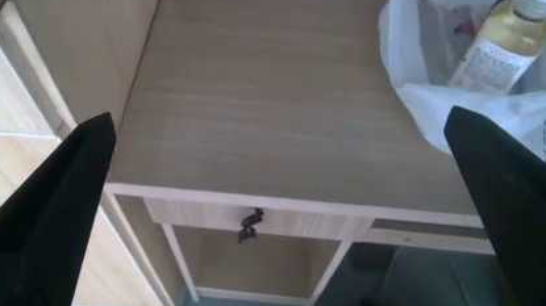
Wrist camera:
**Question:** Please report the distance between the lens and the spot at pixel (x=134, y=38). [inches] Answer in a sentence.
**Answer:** The spot at pixel (x=134, y=38) has a depth from the camera of 21.6 in.

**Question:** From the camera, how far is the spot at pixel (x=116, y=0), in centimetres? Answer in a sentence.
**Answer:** The spot at pixel (x=116, y=0) appears at a camera distance of 47.2 cm.

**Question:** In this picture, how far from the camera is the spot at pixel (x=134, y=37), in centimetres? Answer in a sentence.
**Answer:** The depth of the spot at pixel (x=134, y=37) is 54.8 cm.

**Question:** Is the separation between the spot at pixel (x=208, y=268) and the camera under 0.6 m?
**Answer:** No.

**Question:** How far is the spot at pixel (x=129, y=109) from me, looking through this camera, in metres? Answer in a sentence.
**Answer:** From the viewpoint of this photo, the spot at pixel (x=129, y=109) is 0.536 m away.

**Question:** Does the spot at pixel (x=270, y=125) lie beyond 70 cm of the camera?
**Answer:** No.

